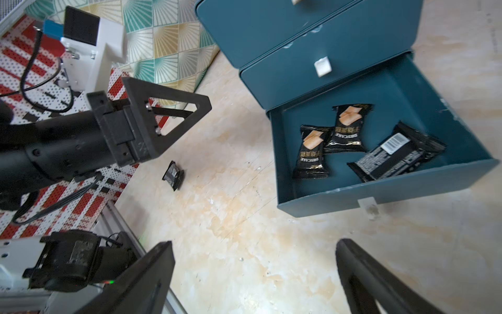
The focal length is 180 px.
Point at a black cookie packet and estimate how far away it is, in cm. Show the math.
Position in the image: (311, 168)
Opposite edges: (310, 178), (312, 125)
Apparent size = sqrt((312 - 310)**2 + (178 - 125)**2) = 53 px
Actual size ~ 8.1 cm
Distance = focal length * actual size / apparent size = 180 * 8.1 / 53 = 27.5 cm
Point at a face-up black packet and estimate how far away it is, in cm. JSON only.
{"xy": [344, 141], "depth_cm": 24.7}
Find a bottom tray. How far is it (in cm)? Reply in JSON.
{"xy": [393, 86], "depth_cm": 26.2}
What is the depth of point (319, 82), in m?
0.228
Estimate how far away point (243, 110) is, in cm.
44.1
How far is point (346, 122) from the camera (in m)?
0.254
